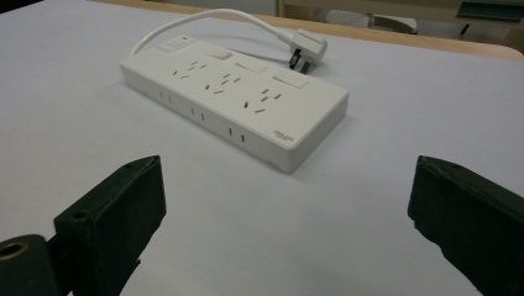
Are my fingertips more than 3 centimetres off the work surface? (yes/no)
yes
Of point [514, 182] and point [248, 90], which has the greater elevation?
point [248, 90]
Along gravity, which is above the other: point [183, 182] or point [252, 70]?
point [252, 70]
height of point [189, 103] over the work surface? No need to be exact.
2 centimetres
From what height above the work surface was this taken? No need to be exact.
14 centimetres
